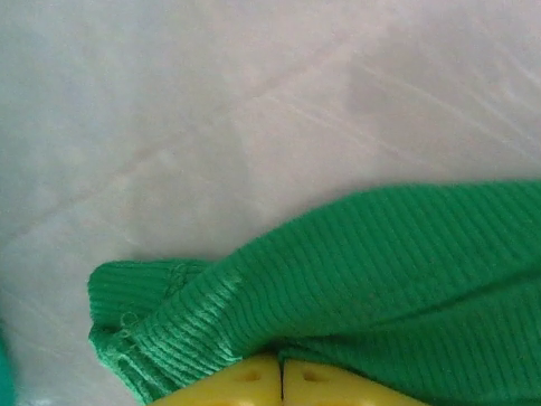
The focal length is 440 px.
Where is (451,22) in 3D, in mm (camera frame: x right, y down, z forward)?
(29, -29, 71)

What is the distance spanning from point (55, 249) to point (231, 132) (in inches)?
2.20

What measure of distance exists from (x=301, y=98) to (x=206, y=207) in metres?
0.03

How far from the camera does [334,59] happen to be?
0.08m

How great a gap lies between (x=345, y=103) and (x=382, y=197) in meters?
0.02

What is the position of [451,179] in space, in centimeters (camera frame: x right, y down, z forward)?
(3.2, -0.4, 7.7)

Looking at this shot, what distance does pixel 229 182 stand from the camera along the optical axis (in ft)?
0.29

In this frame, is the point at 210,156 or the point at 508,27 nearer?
the point at 508,27

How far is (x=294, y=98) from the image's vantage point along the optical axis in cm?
8.2

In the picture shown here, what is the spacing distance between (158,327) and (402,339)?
52 mm

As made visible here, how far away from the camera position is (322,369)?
8.0 cm

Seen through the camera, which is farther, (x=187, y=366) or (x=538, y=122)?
(x=187, y=366)

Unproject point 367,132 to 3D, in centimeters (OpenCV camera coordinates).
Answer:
(1.7, -1.3, 7.9)

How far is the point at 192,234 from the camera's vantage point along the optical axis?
3.74 inches

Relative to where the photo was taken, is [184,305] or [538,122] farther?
[184,305]

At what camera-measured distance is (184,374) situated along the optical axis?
0.10m

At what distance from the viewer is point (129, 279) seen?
0.332ft

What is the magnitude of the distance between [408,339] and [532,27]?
57mm

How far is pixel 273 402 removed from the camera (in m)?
0.07

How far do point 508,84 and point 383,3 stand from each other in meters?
0.02

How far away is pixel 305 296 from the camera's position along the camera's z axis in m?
0.08
